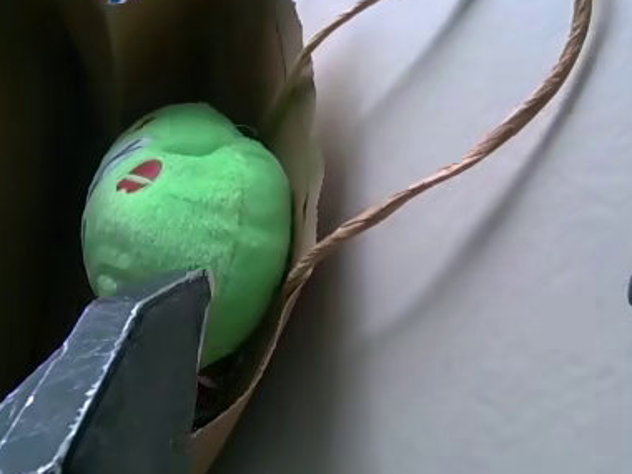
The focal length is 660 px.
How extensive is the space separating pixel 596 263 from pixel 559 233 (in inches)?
0.43

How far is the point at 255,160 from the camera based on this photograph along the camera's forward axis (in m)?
0.19

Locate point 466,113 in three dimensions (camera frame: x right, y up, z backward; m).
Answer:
(0.038, 0.031, -0.163)

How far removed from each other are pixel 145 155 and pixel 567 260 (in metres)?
0.13

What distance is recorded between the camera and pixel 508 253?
0.14 m

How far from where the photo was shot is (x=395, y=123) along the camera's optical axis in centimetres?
19.4

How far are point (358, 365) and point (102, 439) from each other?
4.48 inches

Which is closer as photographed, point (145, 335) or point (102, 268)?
point (145, 335)

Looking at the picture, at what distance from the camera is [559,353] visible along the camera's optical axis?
12.0 cm

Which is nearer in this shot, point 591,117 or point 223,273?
point 591,117

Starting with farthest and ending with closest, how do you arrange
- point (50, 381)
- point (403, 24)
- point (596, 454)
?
point (403, 24), point (596, 454), point (50, 381)

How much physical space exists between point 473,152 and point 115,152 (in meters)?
0.12

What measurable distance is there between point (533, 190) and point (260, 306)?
0.08m

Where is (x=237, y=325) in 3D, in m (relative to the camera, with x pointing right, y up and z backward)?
(-0.021, -0.024, -0.181)

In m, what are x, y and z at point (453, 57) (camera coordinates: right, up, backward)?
(0.038, 0.049, -0.176)

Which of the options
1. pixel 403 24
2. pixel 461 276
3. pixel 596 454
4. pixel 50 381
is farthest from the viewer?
pixel 403 24

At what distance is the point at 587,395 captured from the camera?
112 millimetres

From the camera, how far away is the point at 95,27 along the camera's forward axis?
22.4 cm

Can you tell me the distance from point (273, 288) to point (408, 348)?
4.6cm

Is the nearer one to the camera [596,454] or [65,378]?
[65,378]

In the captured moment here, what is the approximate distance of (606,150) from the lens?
0.407 ft

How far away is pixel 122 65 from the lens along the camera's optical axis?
0.23 meters

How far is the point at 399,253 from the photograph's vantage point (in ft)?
0.56
